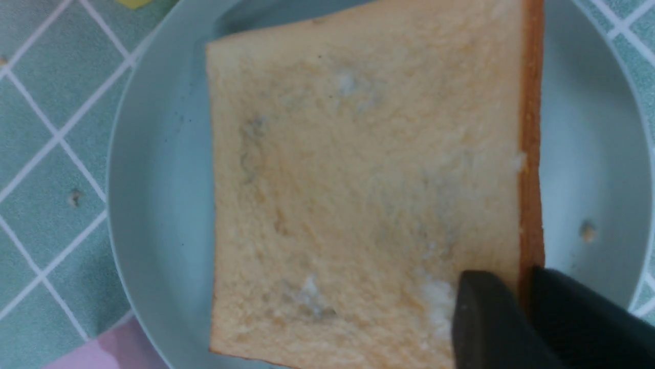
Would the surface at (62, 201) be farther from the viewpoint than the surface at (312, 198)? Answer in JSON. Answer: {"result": true}
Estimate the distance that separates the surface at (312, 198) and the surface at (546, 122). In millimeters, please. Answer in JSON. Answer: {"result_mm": 104}
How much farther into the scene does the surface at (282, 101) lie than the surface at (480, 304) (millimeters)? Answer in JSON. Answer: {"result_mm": 34}
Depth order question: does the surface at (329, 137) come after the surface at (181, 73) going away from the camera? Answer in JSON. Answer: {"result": false}
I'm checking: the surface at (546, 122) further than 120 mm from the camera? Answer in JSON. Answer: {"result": true}
